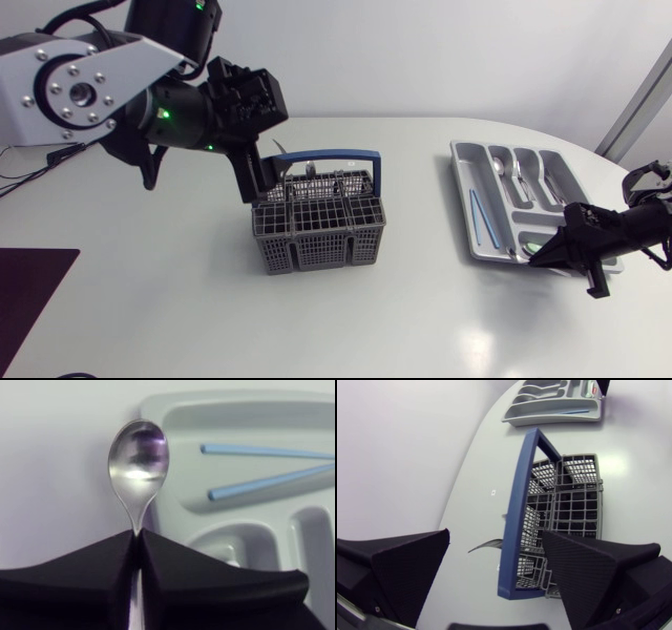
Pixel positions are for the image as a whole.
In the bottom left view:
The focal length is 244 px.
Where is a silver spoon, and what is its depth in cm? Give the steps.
Pixel: (137, 463)
Edges: (109, 462), (159, 487)
Size in the image = sqrt((159 - 109)^2 + (487 - 462)^2) = 56 px
Physical size ≈ 2.5 cm
Depth = focal length * physical size / size in the image = 244 * 2.5 / 56 = 10.9 cm
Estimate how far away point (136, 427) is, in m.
0.104
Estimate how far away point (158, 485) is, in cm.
10.8
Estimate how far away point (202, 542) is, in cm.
13.1
